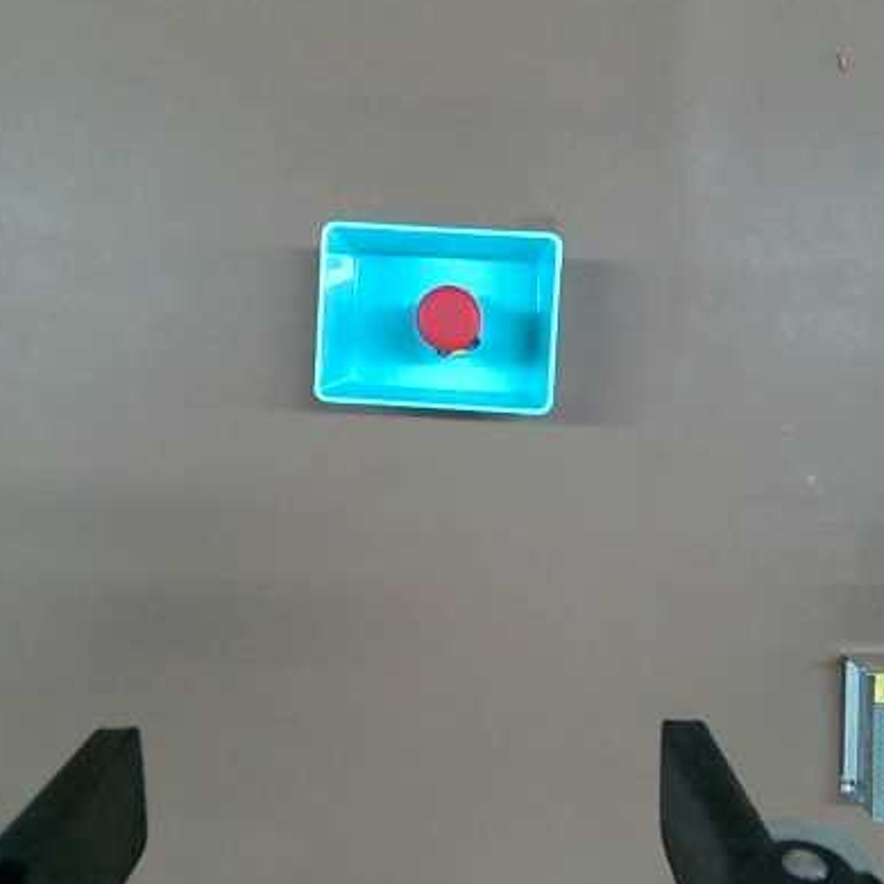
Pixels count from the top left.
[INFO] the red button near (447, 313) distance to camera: 51.4 centimeters
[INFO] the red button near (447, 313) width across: 3.7 centimeters
